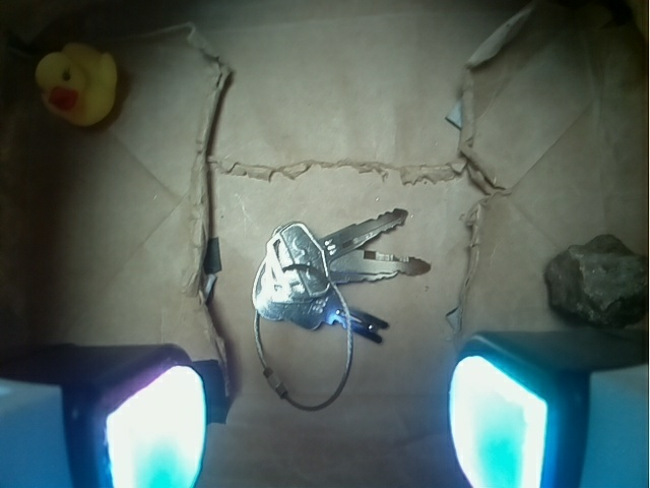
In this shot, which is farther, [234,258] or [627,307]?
[234,258]

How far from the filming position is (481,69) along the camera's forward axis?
0.413ft

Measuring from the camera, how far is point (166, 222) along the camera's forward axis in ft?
0.451

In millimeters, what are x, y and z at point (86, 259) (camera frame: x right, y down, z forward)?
(-96, 5, 141)

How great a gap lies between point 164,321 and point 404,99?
0.436ft

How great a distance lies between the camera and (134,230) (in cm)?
13.9

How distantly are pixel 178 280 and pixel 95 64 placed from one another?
0.306ft

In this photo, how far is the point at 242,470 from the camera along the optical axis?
0.426 feet

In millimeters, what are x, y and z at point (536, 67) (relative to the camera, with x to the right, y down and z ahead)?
(89, -71, 122)

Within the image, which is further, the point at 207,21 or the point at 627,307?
the point at 207,21

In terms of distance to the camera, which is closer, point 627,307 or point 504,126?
point 627,307

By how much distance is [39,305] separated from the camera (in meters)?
0.142

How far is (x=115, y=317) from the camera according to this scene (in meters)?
0.137

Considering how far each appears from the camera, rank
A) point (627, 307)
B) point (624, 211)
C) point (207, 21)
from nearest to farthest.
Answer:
point (627, 307) < point (624, 211) < point (207, 21)

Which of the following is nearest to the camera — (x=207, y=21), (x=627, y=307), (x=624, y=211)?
(x=627, y=307)

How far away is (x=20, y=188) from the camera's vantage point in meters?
0.143

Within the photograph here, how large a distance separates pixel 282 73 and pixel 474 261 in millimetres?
109

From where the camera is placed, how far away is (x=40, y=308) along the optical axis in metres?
0.142

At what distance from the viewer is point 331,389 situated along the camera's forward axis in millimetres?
134

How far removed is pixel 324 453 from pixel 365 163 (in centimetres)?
11.7

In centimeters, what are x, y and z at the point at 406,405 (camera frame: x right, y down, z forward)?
(3.9, 6.2, 13.0)

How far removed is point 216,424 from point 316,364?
0.048 metres

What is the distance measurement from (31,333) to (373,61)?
190 millimetres
